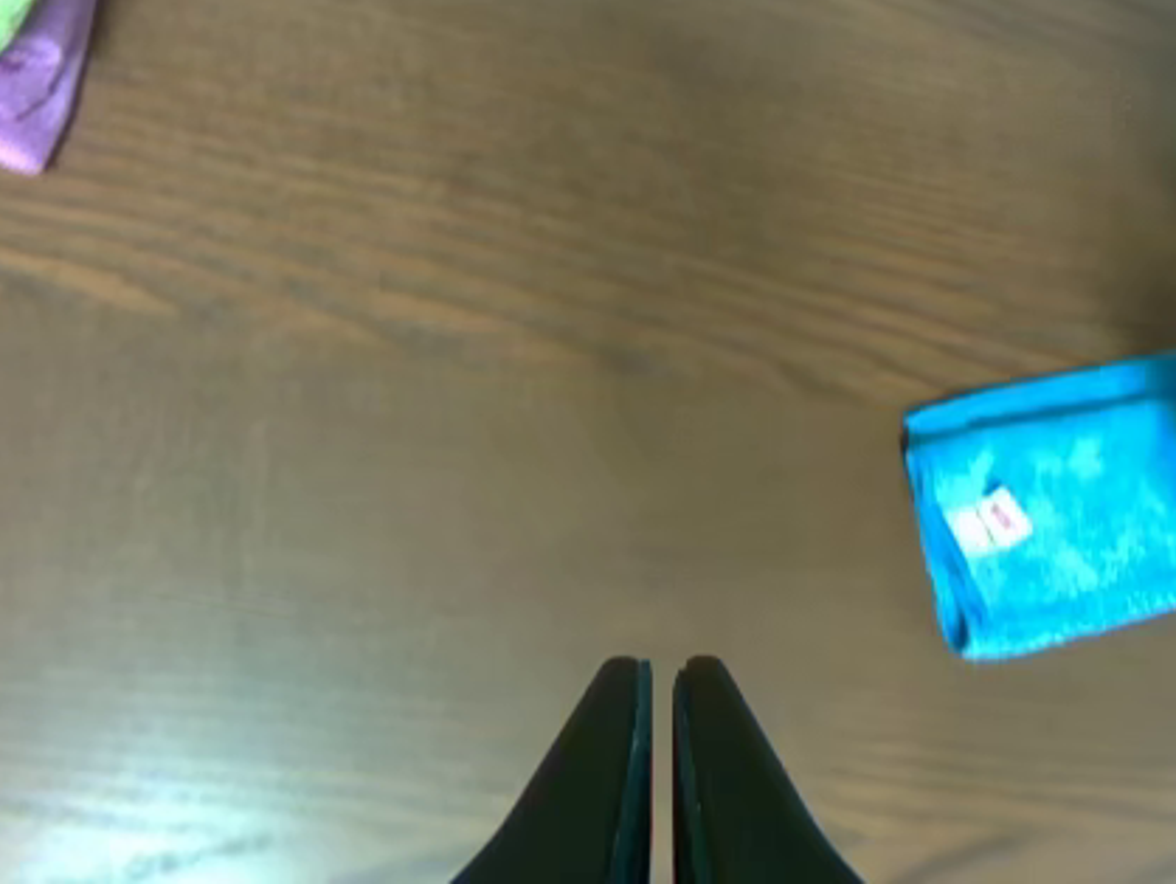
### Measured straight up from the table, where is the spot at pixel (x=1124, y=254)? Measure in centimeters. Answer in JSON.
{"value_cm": 0.0}

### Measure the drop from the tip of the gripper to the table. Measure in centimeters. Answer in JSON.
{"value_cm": 26.9}

